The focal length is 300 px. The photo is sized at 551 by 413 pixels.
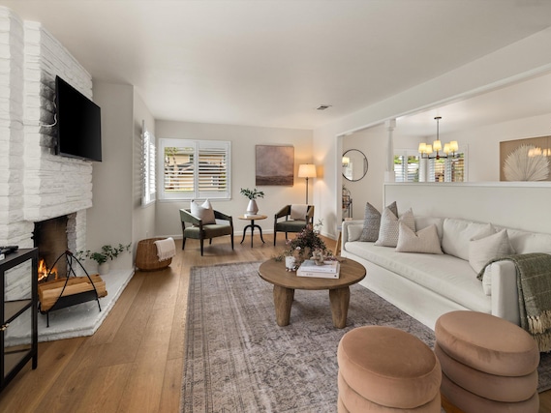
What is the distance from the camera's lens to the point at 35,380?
6.34 feet

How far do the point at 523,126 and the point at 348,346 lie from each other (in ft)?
22.9

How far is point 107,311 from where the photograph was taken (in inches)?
113

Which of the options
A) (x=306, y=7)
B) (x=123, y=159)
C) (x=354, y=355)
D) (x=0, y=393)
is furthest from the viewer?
(x=123, y=159)

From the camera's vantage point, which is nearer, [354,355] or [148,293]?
[354,355]

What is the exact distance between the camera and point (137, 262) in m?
4.20

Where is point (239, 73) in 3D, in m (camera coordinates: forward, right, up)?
(3.64, -0.42, 1.59)

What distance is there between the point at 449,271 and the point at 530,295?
649 mm

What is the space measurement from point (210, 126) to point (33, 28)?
13.6 ft

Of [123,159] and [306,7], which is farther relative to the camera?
[123,159]

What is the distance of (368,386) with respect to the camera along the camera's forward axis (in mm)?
1243

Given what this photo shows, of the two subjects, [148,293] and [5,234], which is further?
[148,293]

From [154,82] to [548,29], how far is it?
419cm

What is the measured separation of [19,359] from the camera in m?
1.91

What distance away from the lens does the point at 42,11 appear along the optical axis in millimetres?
2422

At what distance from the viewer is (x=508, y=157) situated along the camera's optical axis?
6.27 meters

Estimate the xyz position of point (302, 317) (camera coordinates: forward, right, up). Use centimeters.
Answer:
(273, 25, -101)

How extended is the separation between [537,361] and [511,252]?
4.11 ft

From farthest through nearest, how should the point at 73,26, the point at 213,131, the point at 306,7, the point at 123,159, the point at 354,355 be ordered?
the point at 213,131 → the point at 123,159 → the point at 73,26 → the point at 306,7 → the point at 354,355

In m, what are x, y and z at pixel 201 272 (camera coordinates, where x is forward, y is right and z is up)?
(4.18, -1.00, -0.90)

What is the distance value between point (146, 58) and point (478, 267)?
12.4ft

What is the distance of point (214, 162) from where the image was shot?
6.73 meters

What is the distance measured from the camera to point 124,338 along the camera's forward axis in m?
2.46
